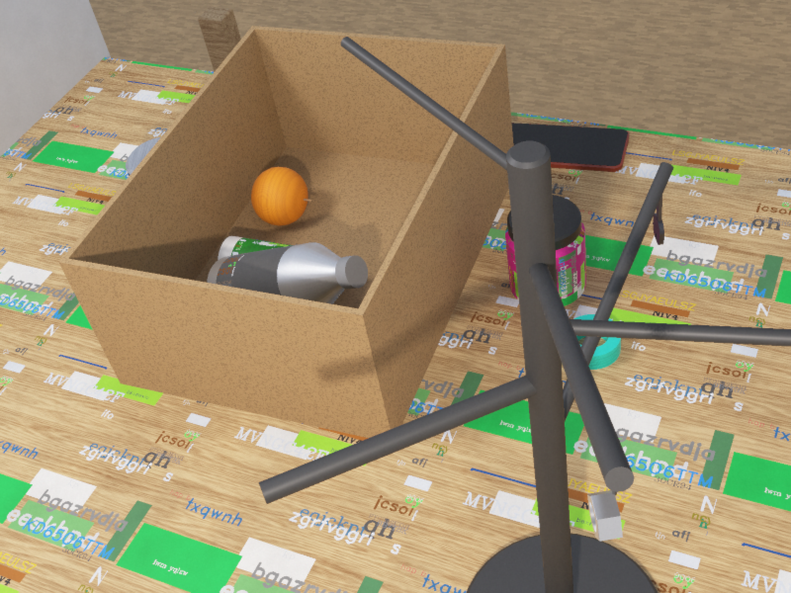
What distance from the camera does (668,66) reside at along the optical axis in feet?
9.64

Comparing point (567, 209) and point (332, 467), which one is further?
point (567, 209)

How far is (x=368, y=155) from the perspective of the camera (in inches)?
50.12

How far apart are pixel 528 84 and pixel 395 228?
1916 mm

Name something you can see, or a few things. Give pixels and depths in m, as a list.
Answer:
- bottle (292, 272): 0.976 m
- key (659, 224): 0.719 m

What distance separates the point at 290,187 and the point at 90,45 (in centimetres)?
53.1

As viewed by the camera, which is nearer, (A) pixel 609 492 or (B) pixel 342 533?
(A) pixel 609 492

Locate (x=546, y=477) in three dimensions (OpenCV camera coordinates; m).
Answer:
(0.095, 0.114, 0.661)

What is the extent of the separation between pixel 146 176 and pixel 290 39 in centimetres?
25.6

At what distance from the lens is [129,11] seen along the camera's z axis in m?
3.63

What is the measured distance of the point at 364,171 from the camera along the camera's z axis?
1.25 m

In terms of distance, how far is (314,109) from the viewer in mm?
1251

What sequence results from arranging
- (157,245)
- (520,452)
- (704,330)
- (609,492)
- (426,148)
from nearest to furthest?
(609,492), (704,330), (520,452), (157,245), (426,148)

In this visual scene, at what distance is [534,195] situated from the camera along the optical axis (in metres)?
0.50

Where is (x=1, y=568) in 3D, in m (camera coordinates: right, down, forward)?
(-0.348, 0.240, 0.931)

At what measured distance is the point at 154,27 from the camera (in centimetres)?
352.8

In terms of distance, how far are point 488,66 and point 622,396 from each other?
36.1 cm

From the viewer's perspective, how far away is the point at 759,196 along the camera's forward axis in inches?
44.43
